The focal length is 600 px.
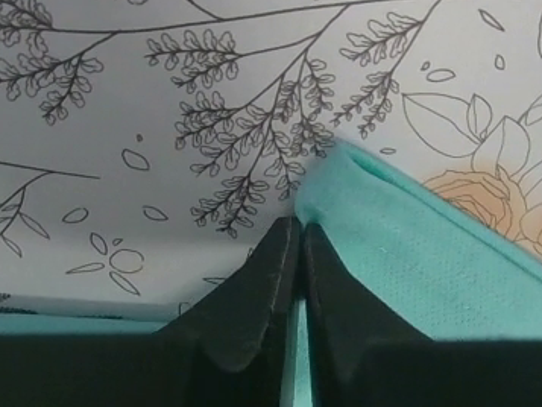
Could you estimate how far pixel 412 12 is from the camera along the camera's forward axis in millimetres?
122

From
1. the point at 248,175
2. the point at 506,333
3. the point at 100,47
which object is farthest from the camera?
the point at 506,333

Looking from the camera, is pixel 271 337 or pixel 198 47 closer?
pixel 271 337

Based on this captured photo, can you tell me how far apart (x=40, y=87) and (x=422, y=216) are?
3.68 inches

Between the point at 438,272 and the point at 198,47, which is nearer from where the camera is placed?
the point at 198,47

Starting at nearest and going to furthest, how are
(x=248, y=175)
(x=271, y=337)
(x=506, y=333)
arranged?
1. (x=271, y=337)
2. (x=248, y=175)
3. (x=506, y=333)

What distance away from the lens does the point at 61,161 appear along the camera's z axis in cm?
13.3

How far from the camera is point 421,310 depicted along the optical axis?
0.161 m

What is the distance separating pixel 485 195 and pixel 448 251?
1.7cm

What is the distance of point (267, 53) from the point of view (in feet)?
0.407

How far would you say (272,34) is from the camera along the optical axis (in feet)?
0.399

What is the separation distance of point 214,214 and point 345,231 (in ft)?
0.107

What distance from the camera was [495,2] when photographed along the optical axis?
12.2 centimetres

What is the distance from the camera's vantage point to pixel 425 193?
0.148 meters

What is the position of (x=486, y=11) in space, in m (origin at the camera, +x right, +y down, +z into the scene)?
(0.047, -0.041, 0.123)

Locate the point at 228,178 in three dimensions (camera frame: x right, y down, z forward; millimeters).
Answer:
(-10, -6, 141)

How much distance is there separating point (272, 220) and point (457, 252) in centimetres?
5.0

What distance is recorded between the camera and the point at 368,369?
0.107ft

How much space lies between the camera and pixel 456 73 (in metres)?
0.131

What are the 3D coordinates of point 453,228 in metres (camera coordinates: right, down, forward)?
(0.047, 0.006, 0.152)

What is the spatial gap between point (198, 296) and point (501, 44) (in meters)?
0.098

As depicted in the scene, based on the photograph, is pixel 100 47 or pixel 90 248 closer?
pixel 100 47
